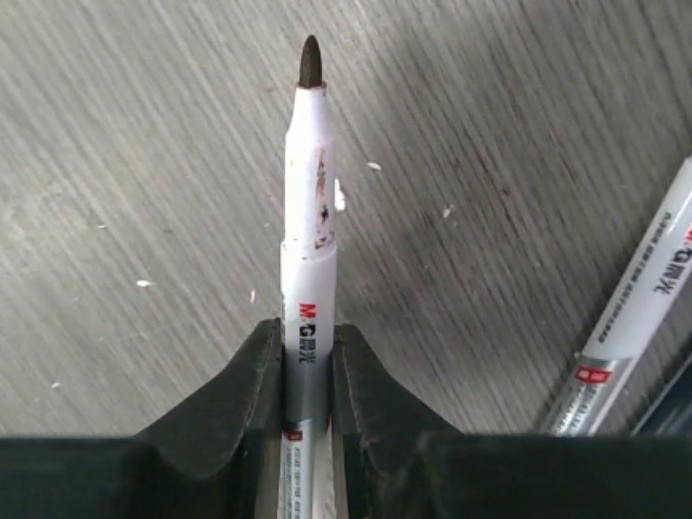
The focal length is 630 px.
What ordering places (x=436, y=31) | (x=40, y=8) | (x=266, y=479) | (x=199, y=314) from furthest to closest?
(x=199, y=314) > (x=40, y=8) > (x=436, y=31) > (x=266, y=479)

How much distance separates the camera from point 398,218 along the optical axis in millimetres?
141

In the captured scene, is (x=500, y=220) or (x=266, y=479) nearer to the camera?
(x=266, y=479)

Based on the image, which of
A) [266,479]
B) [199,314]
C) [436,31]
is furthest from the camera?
[199,314]

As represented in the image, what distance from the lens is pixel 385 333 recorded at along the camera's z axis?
6.16 inches

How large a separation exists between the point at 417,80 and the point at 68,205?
10.0cm

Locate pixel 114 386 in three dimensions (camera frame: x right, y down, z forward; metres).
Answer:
(-0.073, 0.040, 0.195)

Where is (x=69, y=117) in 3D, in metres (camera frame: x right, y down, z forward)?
(-0.069, -0.035, 0.153)

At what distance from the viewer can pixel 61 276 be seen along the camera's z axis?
17.9 centimetres

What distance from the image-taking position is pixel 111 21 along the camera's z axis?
0.452 feet

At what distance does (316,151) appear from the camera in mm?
102

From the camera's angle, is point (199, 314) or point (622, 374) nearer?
point (622, 374)

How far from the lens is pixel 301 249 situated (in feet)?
0.354

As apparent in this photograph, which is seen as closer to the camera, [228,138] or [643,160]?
[643,160]

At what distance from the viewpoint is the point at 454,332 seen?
15.1cm

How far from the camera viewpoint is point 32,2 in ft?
0.462

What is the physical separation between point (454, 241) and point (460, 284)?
0.036 ft

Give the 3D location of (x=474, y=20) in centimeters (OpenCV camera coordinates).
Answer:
(2.4, -4.5, 11.8)

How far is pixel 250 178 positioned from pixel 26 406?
0.429ft

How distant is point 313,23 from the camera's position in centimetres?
12.6

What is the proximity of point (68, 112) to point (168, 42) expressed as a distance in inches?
1.41

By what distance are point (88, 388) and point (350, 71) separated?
135mm

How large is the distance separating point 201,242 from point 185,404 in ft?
0.237
